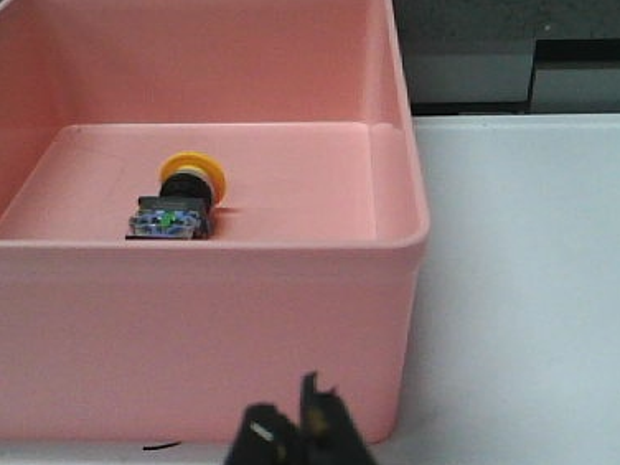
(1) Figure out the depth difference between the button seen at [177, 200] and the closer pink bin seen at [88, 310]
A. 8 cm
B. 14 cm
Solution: B
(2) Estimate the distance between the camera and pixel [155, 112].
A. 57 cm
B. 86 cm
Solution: A
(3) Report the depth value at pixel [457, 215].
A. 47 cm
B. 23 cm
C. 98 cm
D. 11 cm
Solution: A
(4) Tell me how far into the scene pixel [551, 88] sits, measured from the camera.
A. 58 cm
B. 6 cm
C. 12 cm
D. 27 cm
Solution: A
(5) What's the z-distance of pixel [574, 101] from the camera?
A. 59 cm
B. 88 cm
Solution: A
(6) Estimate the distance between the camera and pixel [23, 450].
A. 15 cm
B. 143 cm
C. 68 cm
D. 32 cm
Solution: D
